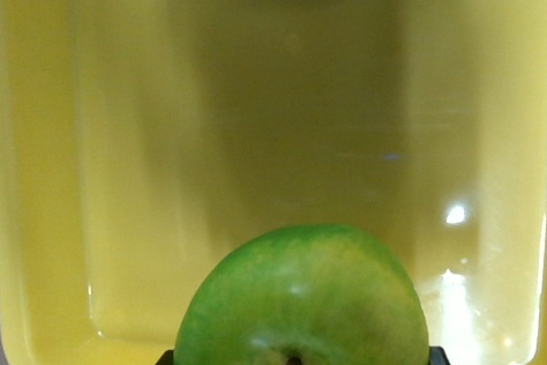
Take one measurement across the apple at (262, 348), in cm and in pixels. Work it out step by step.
Actual size: about 7.2 cm
Endpoints: (174, 348), (427, 348)
Size in the image = 427 - 174 = 253 px
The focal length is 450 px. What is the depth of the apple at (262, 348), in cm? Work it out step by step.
Depth = focal length * actual size / size in the image = 450 * 7.2 / 253 = 12.8 cm
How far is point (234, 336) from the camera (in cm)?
11.9
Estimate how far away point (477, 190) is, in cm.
18.4
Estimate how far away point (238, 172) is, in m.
0.198
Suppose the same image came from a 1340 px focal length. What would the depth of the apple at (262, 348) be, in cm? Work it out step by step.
Depth = focal length * actual size / size in the image = 1340 * 7.2 / 253 = 38.1 cm
